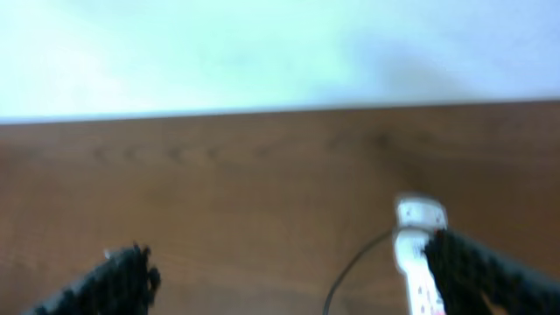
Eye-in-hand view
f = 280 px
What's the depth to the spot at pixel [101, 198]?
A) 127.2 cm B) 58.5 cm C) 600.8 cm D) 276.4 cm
B) 58.5 cm
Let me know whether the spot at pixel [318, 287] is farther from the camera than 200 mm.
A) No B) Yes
B) Yes
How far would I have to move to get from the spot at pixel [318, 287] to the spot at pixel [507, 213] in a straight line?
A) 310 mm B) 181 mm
A) 310 mm
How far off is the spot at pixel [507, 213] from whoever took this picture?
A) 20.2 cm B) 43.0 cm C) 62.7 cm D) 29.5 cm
B) 43.0 cm
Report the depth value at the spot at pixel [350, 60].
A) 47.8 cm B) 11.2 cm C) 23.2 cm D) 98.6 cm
A) 47.8 cm
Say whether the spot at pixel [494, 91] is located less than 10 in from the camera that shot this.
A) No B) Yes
A) No
